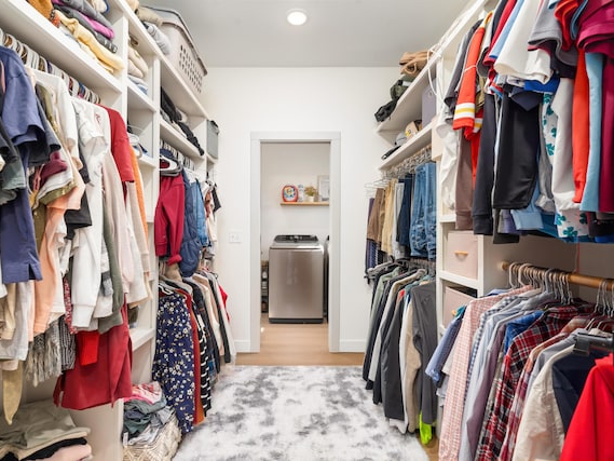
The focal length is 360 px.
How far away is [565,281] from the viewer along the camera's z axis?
3.53 feet

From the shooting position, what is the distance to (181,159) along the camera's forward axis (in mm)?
2353

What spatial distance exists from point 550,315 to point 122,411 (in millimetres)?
1568

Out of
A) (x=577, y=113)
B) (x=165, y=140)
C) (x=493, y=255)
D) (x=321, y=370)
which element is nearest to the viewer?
(x=577, y=113)

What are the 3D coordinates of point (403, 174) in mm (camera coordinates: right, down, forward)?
(699, -409, 2634)

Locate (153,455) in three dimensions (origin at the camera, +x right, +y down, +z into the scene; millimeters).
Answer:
(-654, 956, 1498)

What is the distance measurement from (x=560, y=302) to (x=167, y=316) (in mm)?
1673

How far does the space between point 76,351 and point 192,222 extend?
0.94 metres

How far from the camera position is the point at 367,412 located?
6.89 ft

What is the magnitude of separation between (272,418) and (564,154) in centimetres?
189

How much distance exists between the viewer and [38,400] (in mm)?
1404

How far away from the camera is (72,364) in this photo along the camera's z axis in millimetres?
1095

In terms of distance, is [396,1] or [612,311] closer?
[612,311]

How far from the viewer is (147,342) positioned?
1749mm

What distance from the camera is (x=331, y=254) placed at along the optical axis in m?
3.14

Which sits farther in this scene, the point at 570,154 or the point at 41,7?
the point at 41,7

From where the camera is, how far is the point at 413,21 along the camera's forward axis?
246 centimetres

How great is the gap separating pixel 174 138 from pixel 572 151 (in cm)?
198

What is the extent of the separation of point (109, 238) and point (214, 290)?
4.47 ft

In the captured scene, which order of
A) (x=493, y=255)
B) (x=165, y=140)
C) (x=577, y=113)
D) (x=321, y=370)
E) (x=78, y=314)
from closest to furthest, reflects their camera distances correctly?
(x=577, y=113) < (x=78, y=314) < (x=493, y=255) < (x=165, y=140) < (x=321, y=370)

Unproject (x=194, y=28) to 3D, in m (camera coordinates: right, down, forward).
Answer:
(-0.80, -1.43, 2.50)

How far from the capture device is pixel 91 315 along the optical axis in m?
1.03

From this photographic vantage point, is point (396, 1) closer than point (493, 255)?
No
